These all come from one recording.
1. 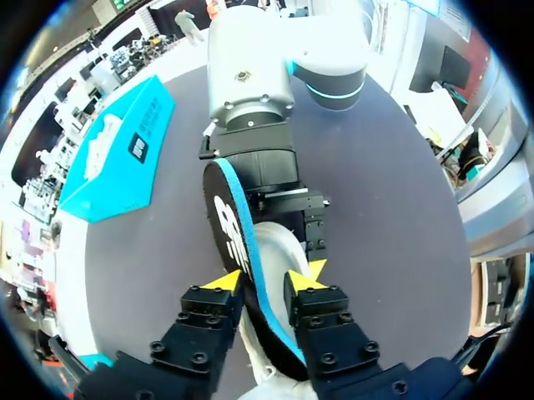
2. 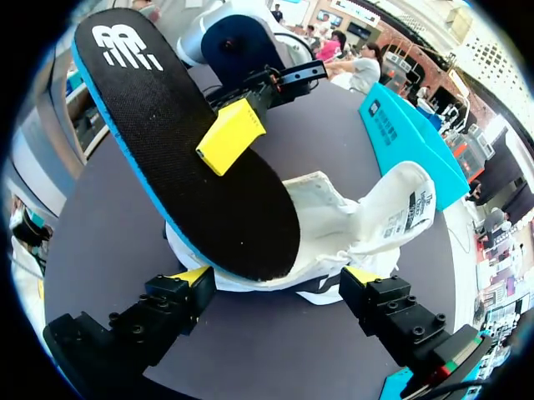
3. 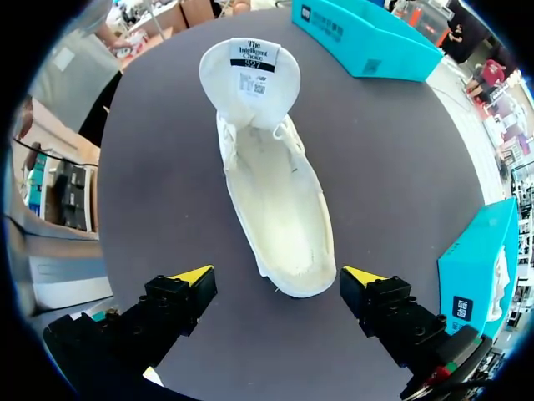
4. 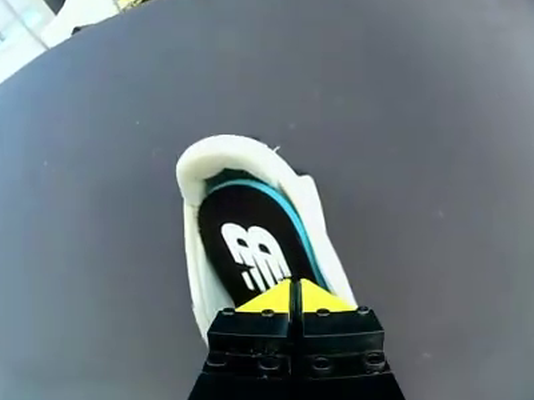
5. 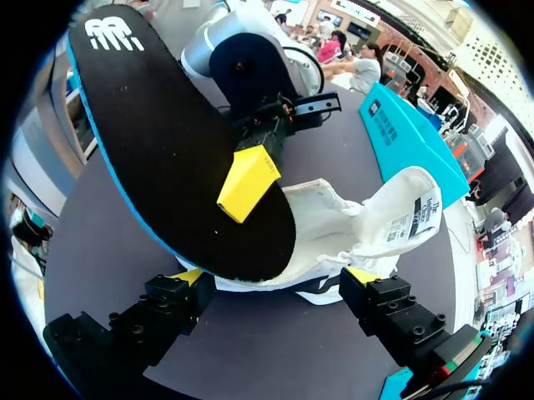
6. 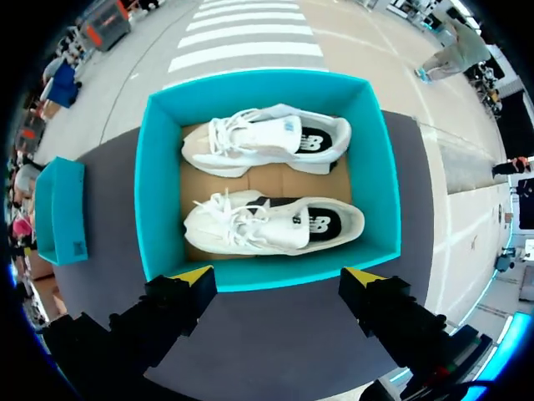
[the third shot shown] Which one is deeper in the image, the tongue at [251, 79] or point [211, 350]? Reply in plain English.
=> Looking at point [211, 350] and the tongue at [251, 79], the one further back is point [211, 350].
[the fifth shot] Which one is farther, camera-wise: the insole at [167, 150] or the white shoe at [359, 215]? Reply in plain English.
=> Between the white shoe at [359, 215] and the insole at [167, 150], the one that lies farther from the camera is the white shoe.
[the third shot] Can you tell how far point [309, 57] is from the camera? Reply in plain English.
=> The depth of point [309, 57] is 292 mm.
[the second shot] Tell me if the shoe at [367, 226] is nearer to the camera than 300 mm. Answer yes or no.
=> yes
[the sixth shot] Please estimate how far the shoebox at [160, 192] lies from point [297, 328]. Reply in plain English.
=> The vector from the shoebox at [160, 192] to point [297, 328] has a length of 397 mm.
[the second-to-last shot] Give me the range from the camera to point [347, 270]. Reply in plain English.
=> Measured from the camera, point [347, 270] is 99 mm away.
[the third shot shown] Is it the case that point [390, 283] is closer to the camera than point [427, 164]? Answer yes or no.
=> yes
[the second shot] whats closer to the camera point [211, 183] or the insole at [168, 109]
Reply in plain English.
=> Measured from the camera, the closer of point [211, 183] and the insole at [168, 109] is the insole at [168, 109].
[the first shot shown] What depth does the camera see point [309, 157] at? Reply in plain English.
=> The camera's distance to point [309, 157] comes out to 294 mm.
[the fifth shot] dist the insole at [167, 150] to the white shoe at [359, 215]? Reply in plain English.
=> The distance of the insole at [167, 150] from the white shoe at [359, 215] is about 154 mm.
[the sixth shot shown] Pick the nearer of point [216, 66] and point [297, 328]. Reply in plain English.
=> From the camera's viewpoint, the closer of point [216, 66] and point [297, 328] is point [297, 328].
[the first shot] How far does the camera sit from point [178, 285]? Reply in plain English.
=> From where the picture was taken, point [178, 285] is about 243 mm away.
